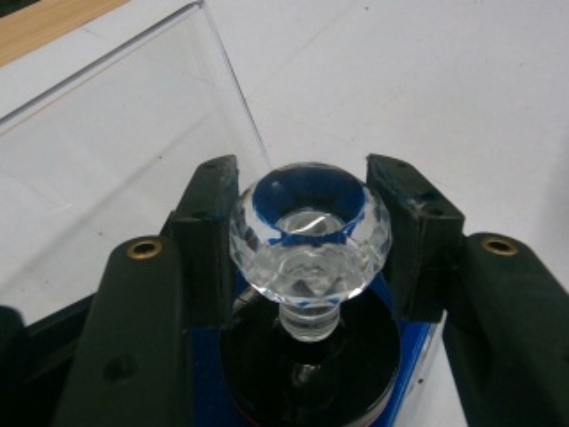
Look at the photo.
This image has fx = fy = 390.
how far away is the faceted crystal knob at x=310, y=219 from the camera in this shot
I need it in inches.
The faceted crystal knob at x=310, y=219 sits about 3.5 inches away.
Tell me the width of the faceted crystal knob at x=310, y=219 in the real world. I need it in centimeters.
Somewhere near 3.5 centimeters.
